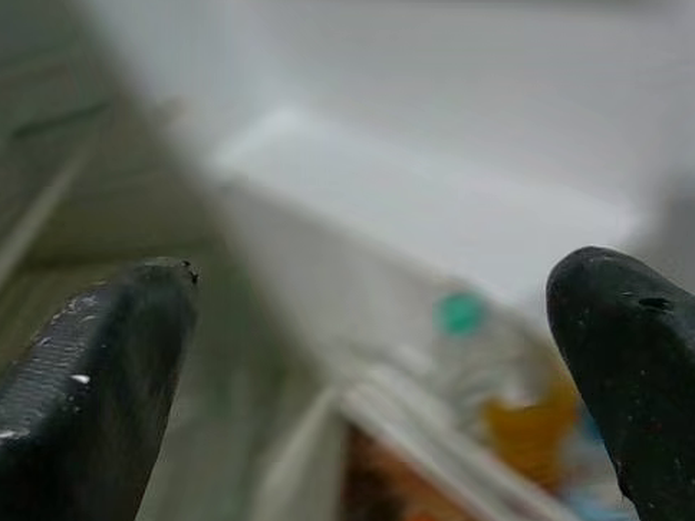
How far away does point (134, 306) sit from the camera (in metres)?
0.076

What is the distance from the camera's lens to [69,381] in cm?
6.3

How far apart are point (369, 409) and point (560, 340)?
548mm

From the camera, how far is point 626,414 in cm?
8.0

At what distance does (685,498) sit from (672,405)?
0.011m

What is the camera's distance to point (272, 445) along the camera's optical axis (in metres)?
0.610

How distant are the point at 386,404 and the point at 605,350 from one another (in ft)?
1.949

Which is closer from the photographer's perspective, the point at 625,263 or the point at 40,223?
the point at 625,263

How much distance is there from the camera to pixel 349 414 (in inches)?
24.28

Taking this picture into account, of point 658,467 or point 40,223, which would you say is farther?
point 40,223

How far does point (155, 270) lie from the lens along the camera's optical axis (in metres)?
0.090

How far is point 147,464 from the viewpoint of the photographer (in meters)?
0.080

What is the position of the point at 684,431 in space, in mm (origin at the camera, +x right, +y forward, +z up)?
(39, 68, -20)

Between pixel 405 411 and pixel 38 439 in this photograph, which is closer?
pixel 38 439

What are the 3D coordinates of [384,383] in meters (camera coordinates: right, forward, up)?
(0.042, 0.670, -0.142)

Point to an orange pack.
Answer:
(534, 429)

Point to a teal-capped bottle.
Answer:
[463,316]

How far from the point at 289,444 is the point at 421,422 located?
14.4 cm

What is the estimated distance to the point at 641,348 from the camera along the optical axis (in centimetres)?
7.6
